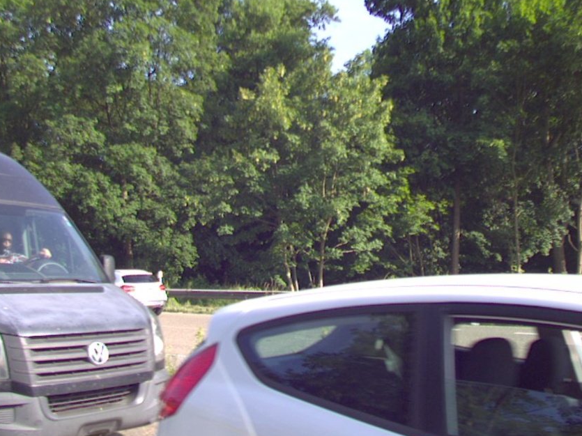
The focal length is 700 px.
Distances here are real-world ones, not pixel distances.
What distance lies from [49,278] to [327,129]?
67.3 ft

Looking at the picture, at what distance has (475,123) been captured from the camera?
32722mm

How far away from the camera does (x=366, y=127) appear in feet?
90.3

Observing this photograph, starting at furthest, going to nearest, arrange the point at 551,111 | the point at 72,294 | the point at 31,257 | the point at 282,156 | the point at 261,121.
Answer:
the point at 551,111 → the point at 282,156 → the point at 261,121 → the point at 31,257 → the point at 72,294

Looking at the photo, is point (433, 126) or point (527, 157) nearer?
point (433, 126)

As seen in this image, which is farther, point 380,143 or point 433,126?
point 433,126

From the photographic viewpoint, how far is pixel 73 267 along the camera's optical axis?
5889mm

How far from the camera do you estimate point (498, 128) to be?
32369 mm

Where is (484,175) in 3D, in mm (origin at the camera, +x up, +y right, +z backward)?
(2222, 10601, -39355)

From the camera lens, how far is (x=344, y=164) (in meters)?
29.3

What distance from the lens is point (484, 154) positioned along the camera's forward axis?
1282 inches

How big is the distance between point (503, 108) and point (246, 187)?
1313 centimetres

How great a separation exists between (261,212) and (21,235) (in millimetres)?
20390

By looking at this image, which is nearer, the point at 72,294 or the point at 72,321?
the point at 72,321

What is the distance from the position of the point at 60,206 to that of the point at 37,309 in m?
1.94

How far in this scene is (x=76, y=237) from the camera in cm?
620

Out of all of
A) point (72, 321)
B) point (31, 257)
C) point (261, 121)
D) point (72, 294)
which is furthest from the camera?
point (261, 121)

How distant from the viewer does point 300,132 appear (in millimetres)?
28400

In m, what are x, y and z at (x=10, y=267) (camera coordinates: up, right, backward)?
(-0.38, -2.18, -5.26)

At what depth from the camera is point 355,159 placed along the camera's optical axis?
2611 cm

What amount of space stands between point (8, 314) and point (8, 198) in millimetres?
1757

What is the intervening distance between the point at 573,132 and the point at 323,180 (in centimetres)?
1372

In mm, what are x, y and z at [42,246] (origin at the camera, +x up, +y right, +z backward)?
(-249, -2193, -6011)
